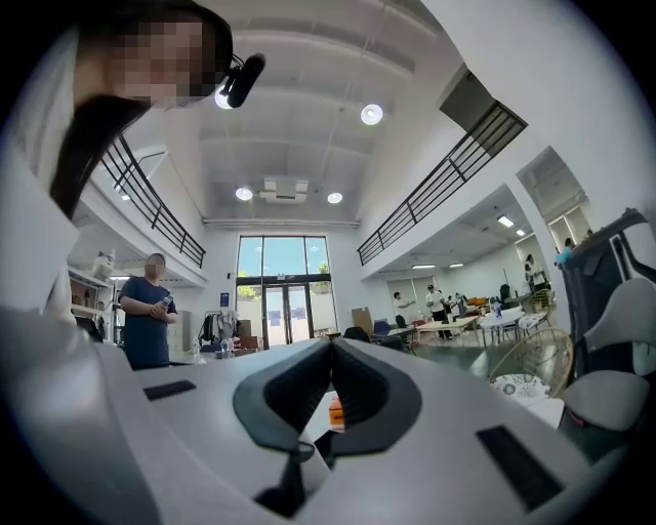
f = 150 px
Query: How far away from the viewer does the spot at <426, 257> sit?
[A] 8.8ft
[B] 5.3ft
[C] 24.7ft
[D] 14.7ft
Result: D
Query: The spot at <438, 261> or the spot at <449, 223>: which one is nearer the camera?
[A] the spot at <449, 223>
[B] the spot at <438, 261>
Result: A
Query: For the log: distance between the spot at <432, 272> and the spot at <456, 344>?
[A] 7.6ft
[B] 12.0ft
[C] 4.9ft
[D] 18.8ft
Result: B
Query: I need to know which of the spot at <380, 342> and the spot at <346, 306> is farther from the camera.
[A] the spot at <380, 342>
[B] the spot at <346, 306>
Result: B
Query: Looking at this photo, what's the depth of the spot at <432, 272>?
[A] 19.0ft
[B] 12.7ft
Result: A
Query: From the camera's point of view, is the spot at <456, 344> more than 22ft away?
[A] Yes
[B] No
Result: B
